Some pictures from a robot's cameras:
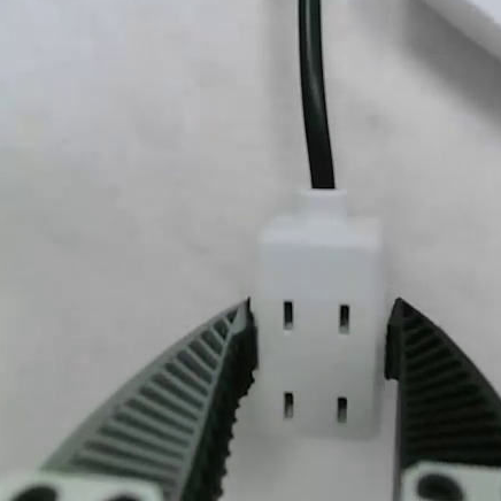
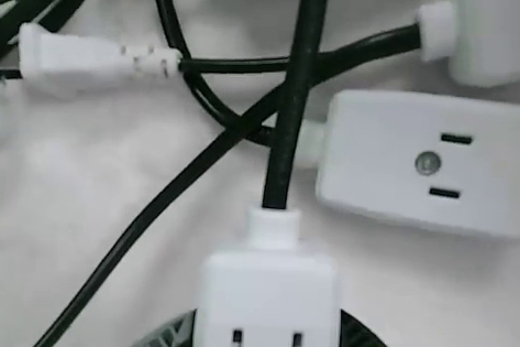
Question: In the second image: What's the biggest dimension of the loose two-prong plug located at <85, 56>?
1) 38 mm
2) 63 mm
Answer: 1)

